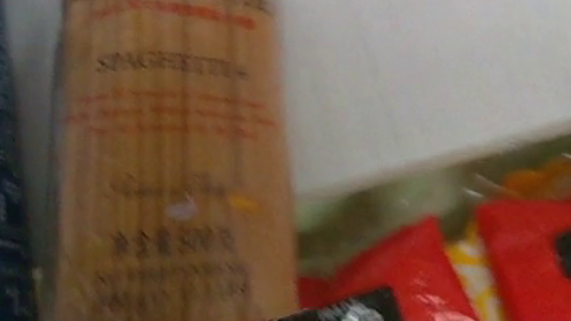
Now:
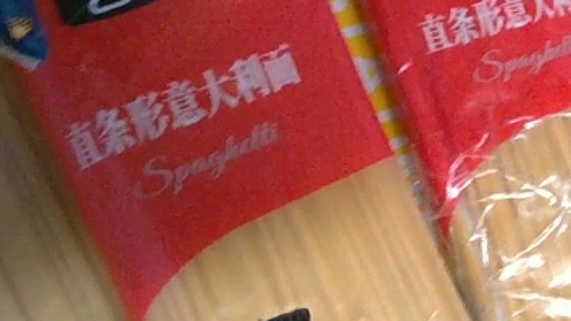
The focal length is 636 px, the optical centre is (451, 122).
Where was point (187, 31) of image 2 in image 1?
out of view
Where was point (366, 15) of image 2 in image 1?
out of view
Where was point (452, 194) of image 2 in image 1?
out of view
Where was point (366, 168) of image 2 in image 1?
out of view
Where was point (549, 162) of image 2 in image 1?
out of view
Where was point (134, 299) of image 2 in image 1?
out of view
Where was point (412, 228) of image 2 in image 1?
out of view
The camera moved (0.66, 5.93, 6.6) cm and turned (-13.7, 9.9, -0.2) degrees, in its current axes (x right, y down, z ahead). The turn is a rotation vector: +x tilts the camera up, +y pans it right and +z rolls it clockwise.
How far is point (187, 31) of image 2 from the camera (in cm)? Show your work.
Same point in image 1: out of view, so can't triangulate
Estimated depth ≈ 16.8 cm
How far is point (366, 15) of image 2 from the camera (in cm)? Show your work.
Same point in image 1: out of view, so can't triangulate
Estimated depth ≈ 20.4 cm
